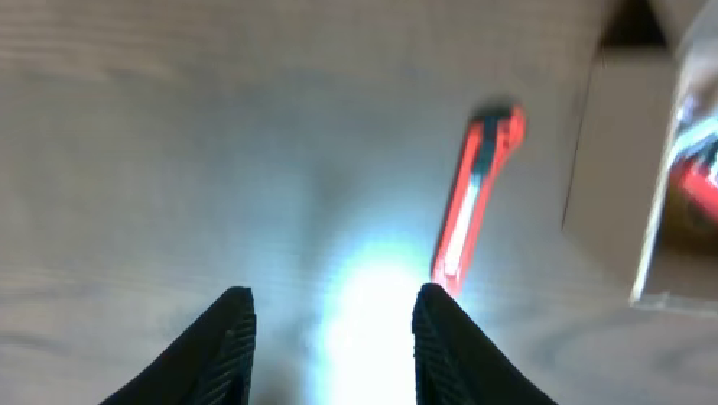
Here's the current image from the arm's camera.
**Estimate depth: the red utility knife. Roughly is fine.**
345 mm.

